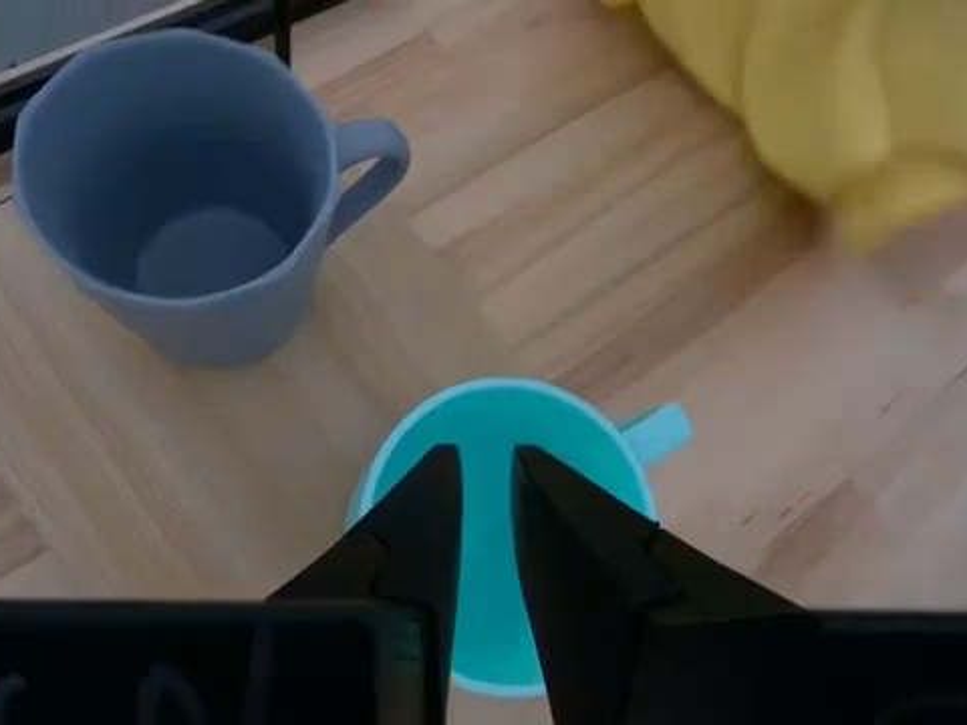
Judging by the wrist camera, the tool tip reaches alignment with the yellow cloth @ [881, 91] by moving up.
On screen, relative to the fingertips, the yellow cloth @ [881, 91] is higher.
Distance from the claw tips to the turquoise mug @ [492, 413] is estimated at 95 millimetres.
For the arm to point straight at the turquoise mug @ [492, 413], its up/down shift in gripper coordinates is 27 millimetres down.
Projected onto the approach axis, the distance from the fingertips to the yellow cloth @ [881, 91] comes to 267 millimetres.
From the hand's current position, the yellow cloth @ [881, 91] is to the right.
